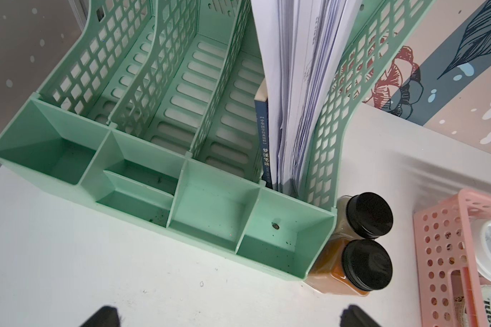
Q: In the picture, is moving to the lid seen at column 367, row 262 from the centre a move towards or away from the right edge?
A: Towards
Q: Is the lid seen at column 367, row 262 more or less of a hazard to an arm working on the left side of the view than to one on the right?
A: Less
